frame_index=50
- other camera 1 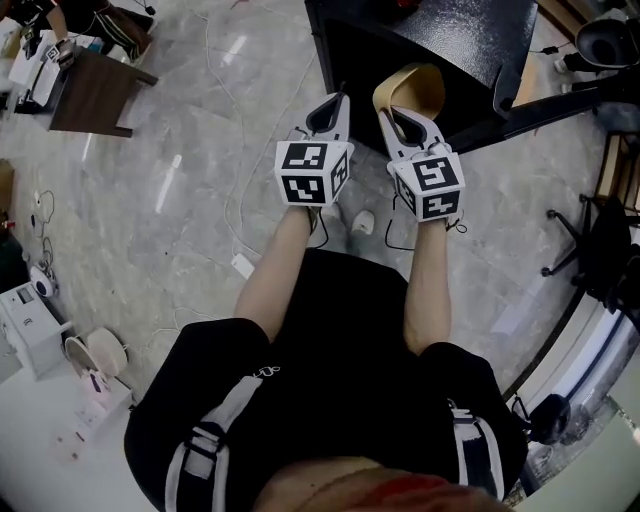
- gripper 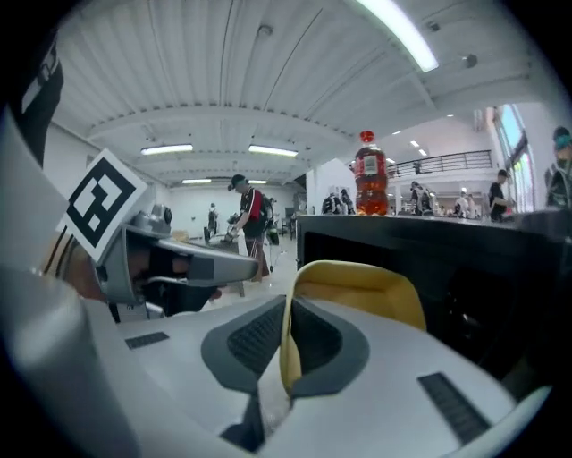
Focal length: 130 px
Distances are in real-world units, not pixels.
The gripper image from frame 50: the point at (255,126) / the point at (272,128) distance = 0.35m
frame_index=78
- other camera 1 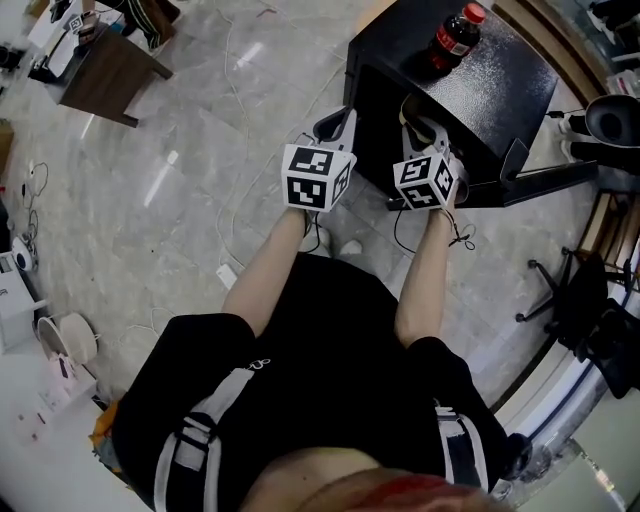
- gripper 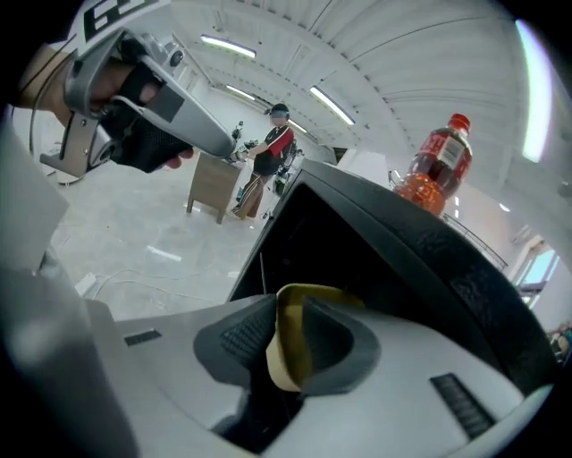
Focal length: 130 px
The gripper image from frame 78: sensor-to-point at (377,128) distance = 2.25m
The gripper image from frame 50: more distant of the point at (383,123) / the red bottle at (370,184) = The point at (383,123)
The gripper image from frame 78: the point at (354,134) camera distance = 3.19m
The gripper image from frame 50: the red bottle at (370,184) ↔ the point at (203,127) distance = 3.16m
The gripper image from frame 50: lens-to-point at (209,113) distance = 1.54m
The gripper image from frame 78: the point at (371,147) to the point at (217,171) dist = 3.78m
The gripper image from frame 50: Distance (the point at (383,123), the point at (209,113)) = 3.07m
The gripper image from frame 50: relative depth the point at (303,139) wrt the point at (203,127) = 0.84m
